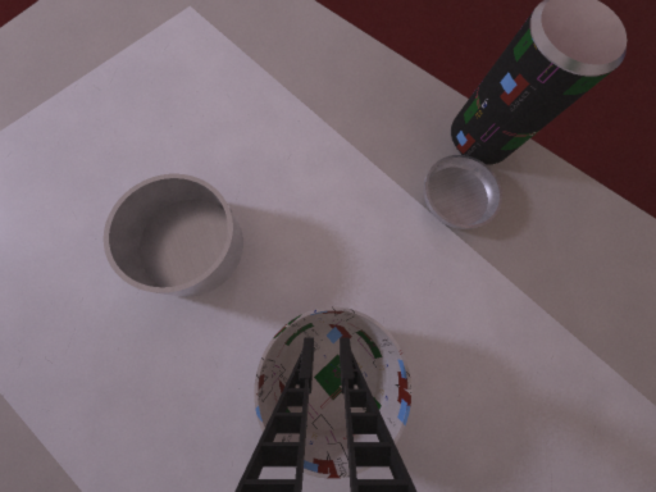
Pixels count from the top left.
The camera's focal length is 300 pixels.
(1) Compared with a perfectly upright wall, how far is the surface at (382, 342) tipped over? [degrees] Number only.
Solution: 10
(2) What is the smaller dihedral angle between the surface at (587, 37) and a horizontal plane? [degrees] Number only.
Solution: 0
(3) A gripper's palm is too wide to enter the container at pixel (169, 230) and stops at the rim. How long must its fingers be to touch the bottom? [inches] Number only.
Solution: 1.6
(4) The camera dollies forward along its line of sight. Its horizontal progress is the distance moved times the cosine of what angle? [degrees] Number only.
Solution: 75
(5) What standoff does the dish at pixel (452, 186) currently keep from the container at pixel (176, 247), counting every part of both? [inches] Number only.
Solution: 6.7
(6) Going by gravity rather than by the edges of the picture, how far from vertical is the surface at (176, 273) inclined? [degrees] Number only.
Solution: 90
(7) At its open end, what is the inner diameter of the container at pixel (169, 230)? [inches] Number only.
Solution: 3.3
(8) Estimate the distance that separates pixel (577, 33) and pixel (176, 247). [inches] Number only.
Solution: 12.9
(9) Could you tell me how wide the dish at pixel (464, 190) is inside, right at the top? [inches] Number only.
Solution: 2.7
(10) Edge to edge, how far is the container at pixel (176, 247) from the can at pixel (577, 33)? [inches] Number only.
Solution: 8.8
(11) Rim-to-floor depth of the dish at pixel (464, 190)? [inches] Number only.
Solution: 0.5
